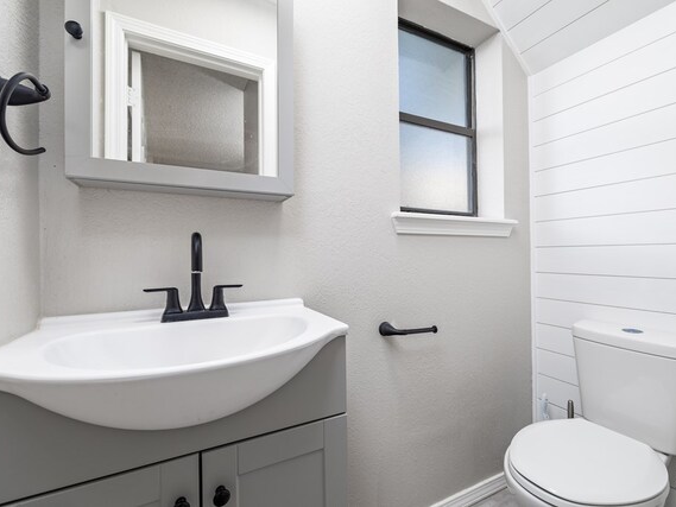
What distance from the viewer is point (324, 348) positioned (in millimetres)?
707

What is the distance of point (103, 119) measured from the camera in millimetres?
801

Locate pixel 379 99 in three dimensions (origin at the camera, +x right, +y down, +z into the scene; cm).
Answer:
(16, -58, 119)

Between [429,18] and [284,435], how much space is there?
1.71m

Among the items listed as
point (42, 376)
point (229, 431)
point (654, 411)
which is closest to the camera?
point (42, 376)

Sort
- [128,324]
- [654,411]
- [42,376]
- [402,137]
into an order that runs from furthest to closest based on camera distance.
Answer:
[402,137] > [654,411] > [128,324] > [42,376]

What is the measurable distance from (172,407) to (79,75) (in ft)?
2.57

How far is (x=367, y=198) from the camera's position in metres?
1.16

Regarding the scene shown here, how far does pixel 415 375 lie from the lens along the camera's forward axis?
1243 mm

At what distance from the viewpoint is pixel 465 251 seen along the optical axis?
4.47 feet

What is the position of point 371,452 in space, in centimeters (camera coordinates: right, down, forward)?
(12, 72, 115)

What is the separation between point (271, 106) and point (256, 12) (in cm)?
27

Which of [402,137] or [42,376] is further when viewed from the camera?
[402,137]

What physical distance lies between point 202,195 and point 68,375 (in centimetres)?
57

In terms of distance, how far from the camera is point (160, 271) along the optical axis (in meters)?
0.90

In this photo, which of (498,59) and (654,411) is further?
(498,59)

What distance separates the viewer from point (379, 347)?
3.86 ft

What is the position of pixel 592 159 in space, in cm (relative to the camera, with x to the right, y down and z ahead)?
(110, -40, 132)

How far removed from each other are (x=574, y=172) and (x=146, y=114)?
1.66 metres

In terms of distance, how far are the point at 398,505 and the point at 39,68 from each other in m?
1.74

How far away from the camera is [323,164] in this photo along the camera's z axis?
109cm

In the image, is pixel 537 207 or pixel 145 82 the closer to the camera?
pixel 145 82

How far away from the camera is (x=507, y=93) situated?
1.51 meters
